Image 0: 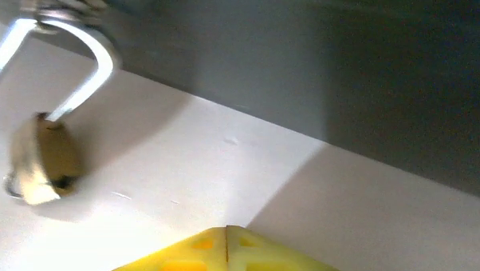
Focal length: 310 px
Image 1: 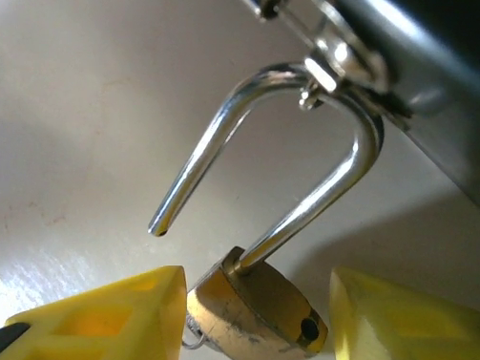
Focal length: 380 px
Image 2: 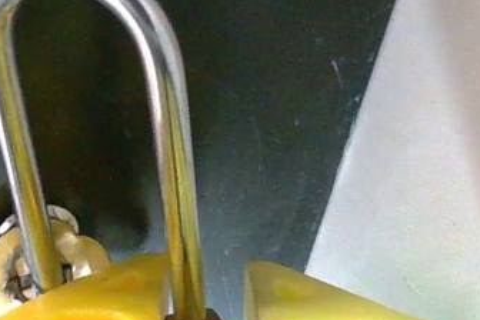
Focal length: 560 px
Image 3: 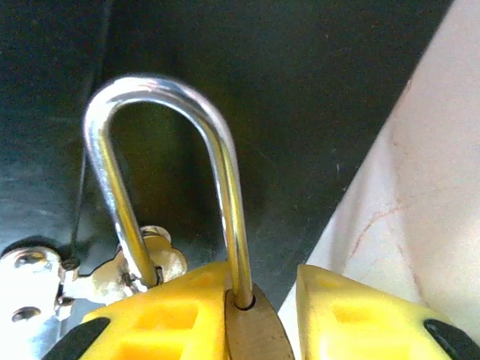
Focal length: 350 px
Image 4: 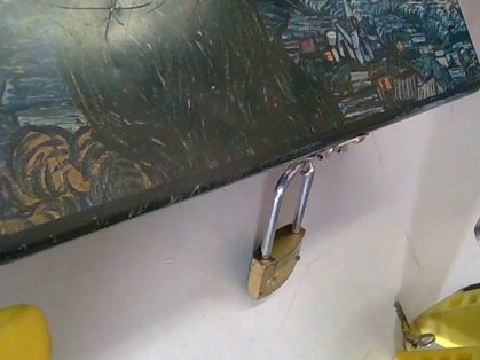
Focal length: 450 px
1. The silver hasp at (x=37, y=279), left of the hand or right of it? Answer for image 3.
Relative to the end effector, the silver hasp at (x=37, y=279) falls on the left.
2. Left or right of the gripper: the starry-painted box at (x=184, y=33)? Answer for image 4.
To reach the starry-painted box at (x=184, y=33), the hand has to go left.
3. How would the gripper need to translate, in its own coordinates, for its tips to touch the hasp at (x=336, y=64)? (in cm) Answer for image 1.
My fingers reach the hasp at (x=336, y=64) once I move 1.0 cm right, 6.0 cm up and 2.0 cm back.
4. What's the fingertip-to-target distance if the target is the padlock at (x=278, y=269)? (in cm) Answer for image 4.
The straight-line distance between the gripper tips and the padlock at (x=278, y=269) is 10.8 cm.
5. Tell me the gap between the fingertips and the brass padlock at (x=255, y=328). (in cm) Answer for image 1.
From the end effector fingertips to the brass padlock at (x=255, y=328) it is 1.3 cm.
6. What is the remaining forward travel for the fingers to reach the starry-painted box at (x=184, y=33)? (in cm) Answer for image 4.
Along where the gripper points, the separation between its tips and the starry-painted box at (x=184, y=33) is 4.5 cm.
